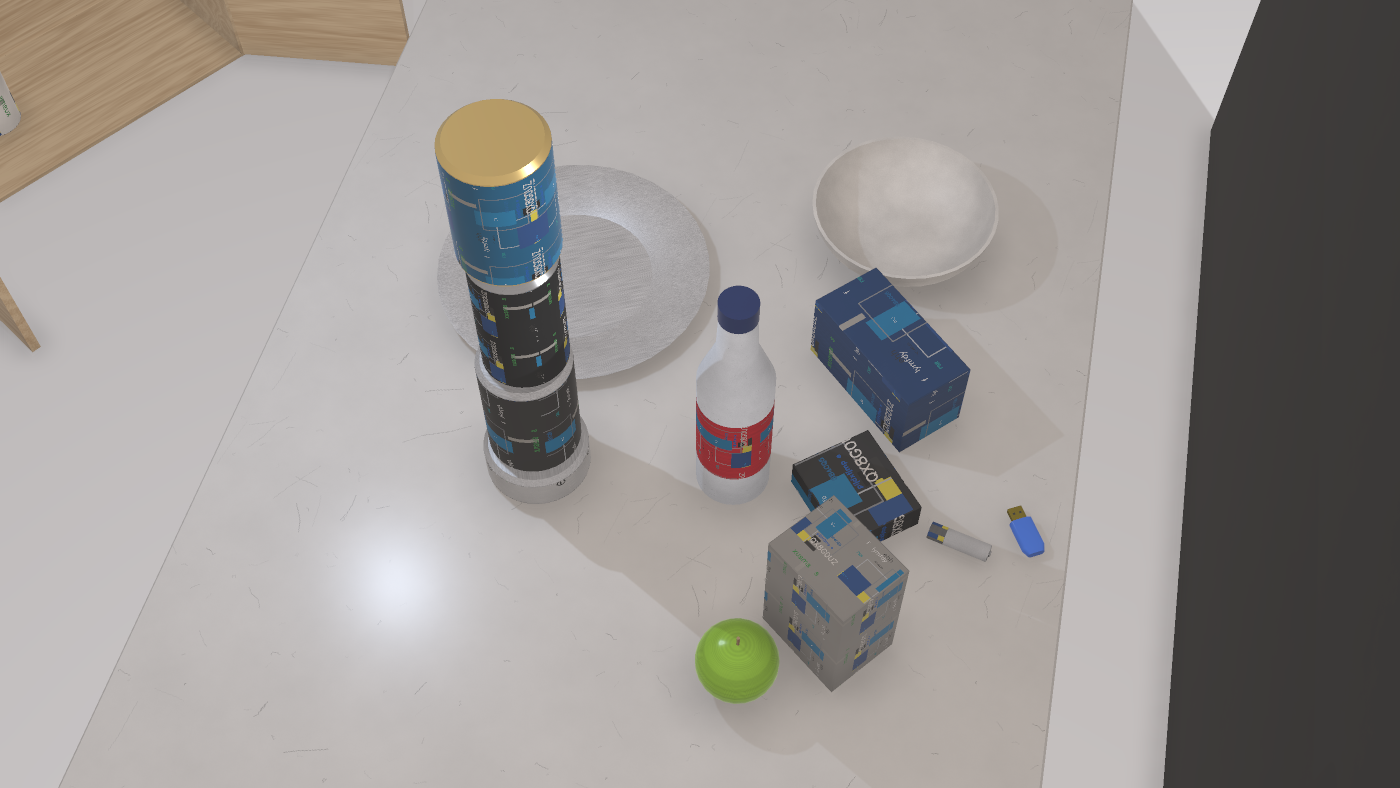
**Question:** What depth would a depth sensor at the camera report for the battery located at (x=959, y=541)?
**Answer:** 127 cm

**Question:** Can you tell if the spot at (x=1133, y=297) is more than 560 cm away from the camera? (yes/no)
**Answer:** No

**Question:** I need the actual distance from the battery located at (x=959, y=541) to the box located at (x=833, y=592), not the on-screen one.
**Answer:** 18 cm

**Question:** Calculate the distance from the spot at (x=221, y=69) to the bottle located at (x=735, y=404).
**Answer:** 179 cm

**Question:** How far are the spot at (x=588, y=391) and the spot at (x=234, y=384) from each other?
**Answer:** 112 cm

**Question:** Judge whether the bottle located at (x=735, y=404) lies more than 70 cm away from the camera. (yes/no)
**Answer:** Yes

